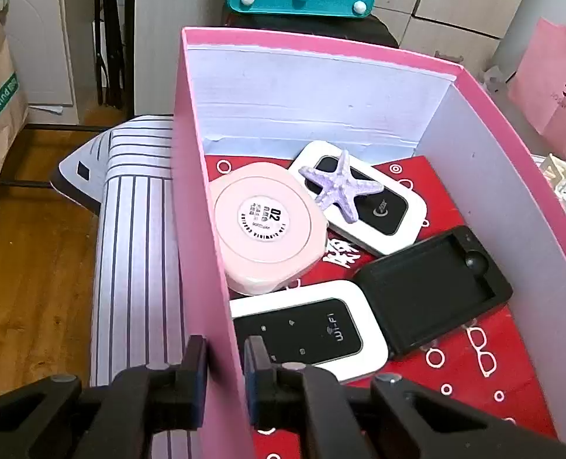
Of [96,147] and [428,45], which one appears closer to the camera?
[96,147]

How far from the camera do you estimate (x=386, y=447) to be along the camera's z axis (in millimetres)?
75

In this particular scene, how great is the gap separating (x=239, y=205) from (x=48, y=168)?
1.092 meters

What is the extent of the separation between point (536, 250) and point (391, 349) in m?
0.110

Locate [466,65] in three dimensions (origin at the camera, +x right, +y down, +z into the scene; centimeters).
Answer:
(57.6, -50.2, 118.5)

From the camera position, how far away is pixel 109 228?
9.73 inches

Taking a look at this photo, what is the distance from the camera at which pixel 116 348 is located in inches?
7.93

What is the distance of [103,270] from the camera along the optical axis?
23.0 centimetres

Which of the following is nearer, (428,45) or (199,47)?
(199,47)

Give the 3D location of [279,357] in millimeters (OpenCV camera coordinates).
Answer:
(-1, 63, 209)

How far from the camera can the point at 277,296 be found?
232 mm

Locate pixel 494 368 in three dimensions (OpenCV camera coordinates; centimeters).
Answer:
(12.9, 8.1, 22.9)

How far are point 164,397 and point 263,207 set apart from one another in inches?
6.52

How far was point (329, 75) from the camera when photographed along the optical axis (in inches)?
10.82

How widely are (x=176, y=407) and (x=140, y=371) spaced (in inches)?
0.47

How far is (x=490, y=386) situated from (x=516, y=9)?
1.239 m

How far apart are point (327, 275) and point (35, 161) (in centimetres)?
115.6

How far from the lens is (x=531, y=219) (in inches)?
9.37

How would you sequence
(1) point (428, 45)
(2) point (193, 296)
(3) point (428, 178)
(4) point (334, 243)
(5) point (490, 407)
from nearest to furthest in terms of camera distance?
(2) point (193, 296)
(5) point (490, 407)
(4) point (334, 243)
(3) point (428, 178)
(1) point (428, 45)

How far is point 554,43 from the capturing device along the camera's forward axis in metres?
0.851

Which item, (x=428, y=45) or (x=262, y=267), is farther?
(x=428, y=45)

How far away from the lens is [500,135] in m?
0.257

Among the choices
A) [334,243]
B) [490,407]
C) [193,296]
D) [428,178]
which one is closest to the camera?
[193,296]
